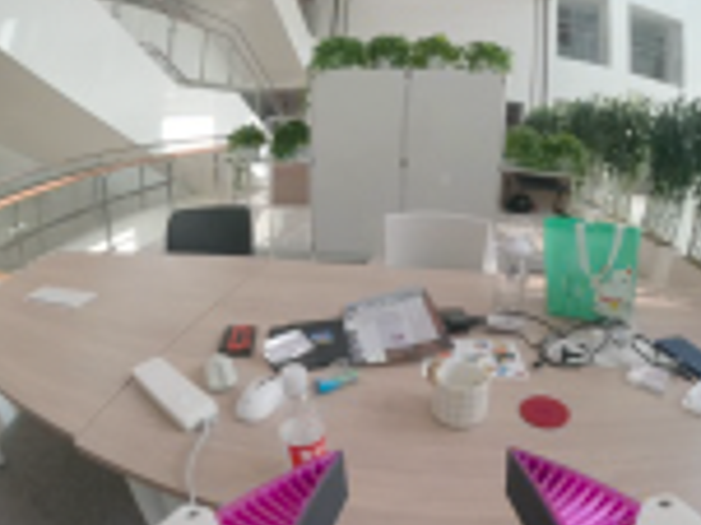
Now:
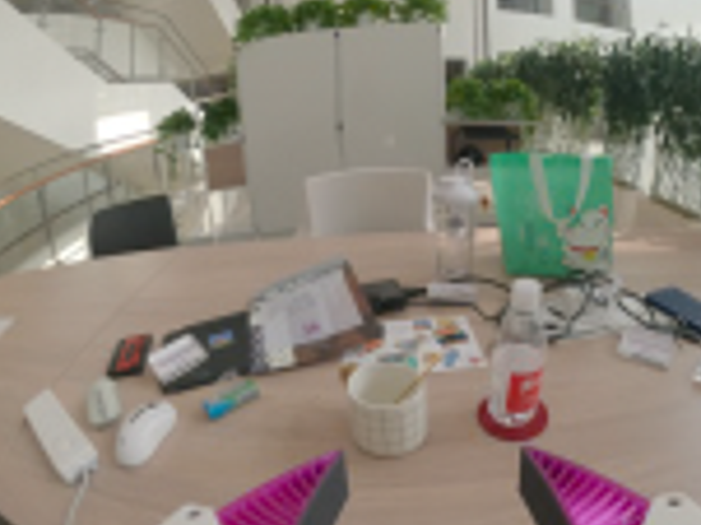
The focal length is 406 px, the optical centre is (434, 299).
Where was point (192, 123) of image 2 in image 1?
[262, 139]
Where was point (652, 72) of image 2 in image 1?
[696, 136]
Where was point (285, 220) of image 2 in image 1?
[343, 243]
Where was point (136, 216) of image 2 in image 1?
[216, 221]
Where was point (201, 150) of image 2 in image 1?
[269, 167]
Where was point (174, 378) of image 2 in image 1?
[285, 360]
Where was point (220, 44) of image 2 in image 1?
[287, 61]
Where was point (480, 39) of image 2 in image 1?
[538, 85]
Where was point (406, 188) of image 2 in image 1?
[469, 233]
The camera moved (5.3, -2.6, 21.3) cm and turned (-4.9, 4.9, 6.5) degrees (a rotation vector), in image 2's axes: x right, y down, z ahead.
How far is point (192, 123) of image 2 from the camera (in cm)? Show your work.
Match in image 1: (262, 139)
Lens distortion: too large to triangulate
Depth by eye ≈ 253.1 cm
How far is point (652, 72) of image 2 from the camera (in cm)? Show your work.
Match in image 1: (696, 136)
Lens distortion: too large to triangulate
Depth by eye ≈ 259.0 cm
